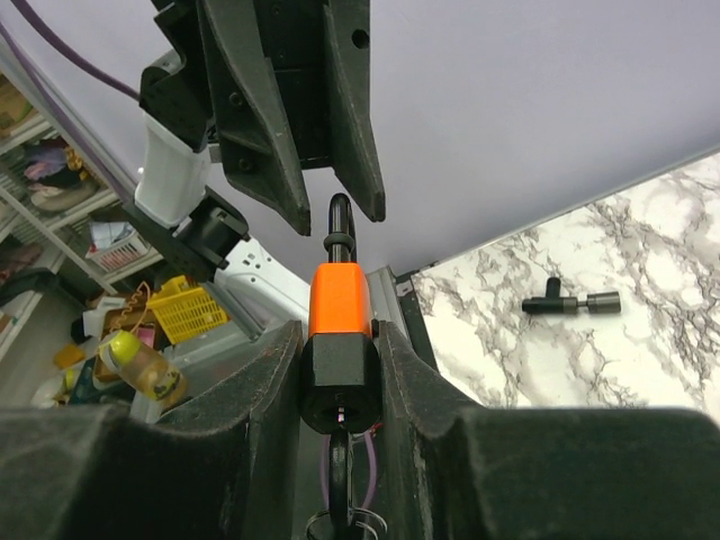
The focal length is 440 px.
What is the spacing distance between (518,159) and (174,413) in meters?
0.78

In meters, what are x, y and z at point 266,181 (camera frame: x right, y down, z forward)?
(-0.045, -0.042, 0.206)

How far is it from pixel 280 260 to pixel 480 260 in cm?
36.8

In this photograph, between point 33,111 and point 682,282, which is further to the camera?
point 33,111

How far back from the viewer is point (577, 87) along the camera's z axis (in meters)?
0.69

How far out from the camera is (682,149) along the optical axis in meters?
0.79

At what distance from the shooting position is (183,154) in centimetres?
37.6

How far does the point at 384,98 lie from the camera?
2.193 feet

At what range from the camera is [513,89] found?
2.243 ft

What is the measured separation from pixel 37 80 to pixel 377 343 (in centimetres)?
66.2

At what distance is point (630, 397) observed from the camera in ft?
1.71

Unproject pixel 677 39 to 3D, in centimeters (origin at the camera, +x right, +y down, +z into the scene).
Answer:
(48.2, -35.6, 66.8)

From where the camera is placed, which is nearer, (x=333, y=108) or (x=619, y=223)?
(x=333, y=108)

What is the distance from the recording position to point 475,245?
2.839 ft

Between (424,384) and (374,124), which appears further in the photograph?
(374,124)

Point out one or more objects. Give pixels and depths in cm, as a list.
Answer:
- key [343, 484]: 10.8 cm

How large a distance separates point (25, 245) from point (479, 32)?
2.67 metres

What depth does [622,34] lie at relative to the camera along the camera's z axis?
0.65 m
